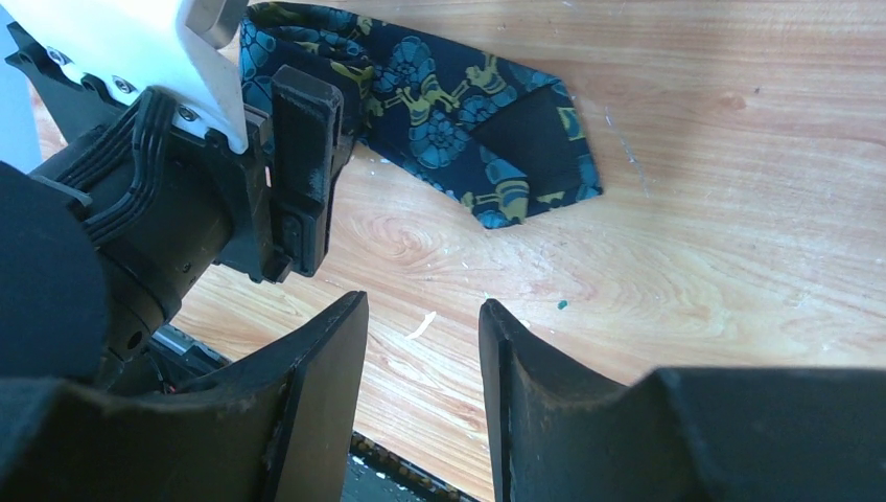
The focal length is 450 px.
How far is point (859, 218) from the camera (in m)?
0.165
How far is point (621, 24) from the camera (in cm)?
19.1
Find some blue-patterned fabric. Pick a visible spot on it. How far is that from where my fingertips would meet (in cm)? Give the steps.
Where the fingertips would meet: pixel (420, 303), depth: about 14.9 cm
Blue-patterned fabric: pixel (428, 89), depth: about 22.7 cm
Forward = object depth - fingertip depth = 22.7 - 14.9 = 7.8 cm
Right of the fingertips: about 0.1 cm
Down from the fingertips: about -9.8 cm
Distance = sqrt(forward^2 + right^2 + down^2) = sqrt(7.8^2 + 0.1^2 + (-9.8)^2) = 12.5 cm
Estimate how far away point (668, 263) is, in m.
0.203
